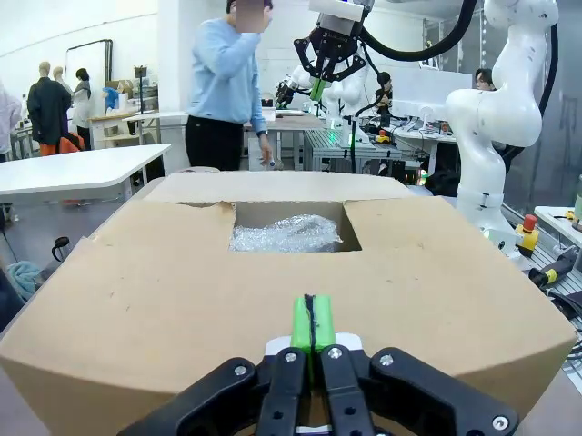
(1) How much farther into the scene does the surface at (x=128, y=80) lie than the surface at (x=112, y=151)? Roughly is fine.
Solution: roughly 12 ft
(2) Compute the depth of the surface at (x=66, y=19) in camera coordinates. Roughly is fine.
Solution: roughly 14 ft
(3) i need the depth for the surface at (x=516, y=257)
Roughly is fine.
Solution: roughly 2 ft
